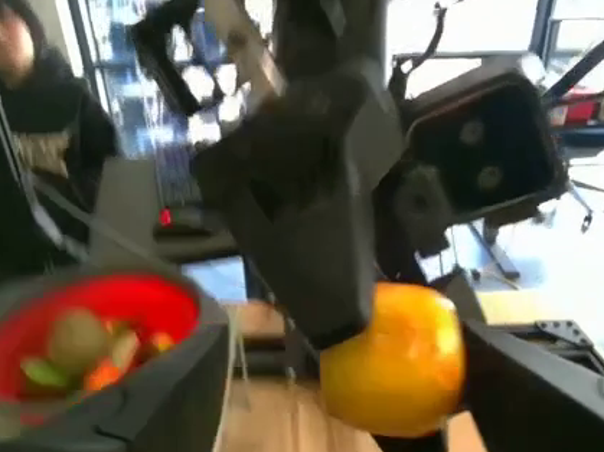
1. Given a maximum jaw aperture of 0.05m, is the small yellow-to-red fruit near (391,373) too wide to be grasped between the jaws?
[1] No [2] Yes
1
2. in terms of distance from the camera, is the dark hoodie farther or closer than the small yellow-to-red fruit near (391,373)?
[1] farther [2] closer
1
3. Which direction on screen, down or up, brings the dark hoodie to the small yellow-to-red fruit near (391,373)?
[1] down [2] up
1
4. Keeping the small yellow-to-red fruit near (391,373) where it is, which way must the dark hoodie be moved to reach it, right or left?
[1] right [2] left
1
